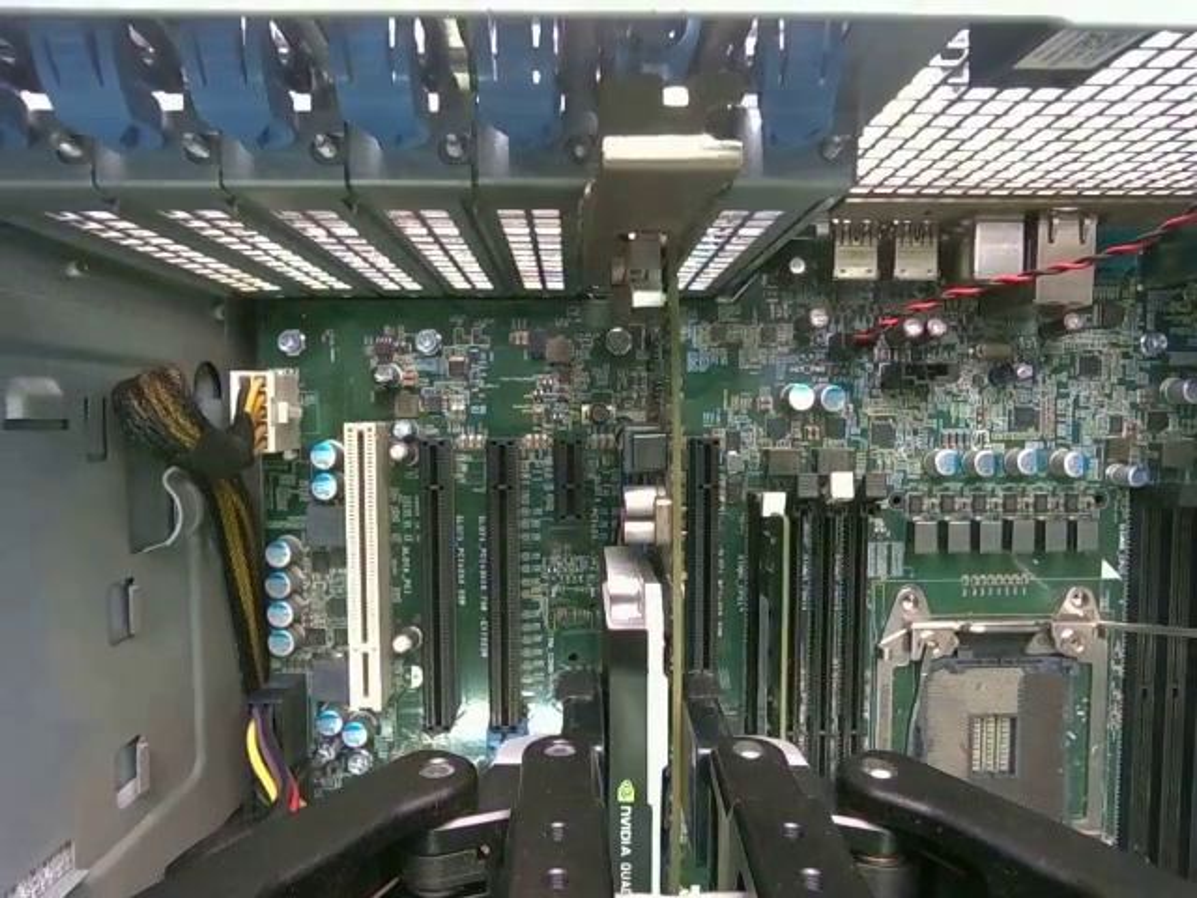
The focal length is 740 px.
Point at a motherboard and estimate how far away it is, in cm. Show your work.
Position in the image: (908, 515)
Opposite edges: (263, 494), (1128, 547)
Span in the image = sqrt((1128 - 263)**2 + (547 - 494)**2) = 867 px
Physical span ~ 27.4 cm
Distance = focal length * physical span / span in the image = 740 * 27.4 / 867 = 23.4 cm
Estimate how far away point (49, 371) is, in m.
0.145
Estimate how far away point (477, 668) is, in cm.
23.0
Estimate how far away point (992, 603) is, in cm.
23.4
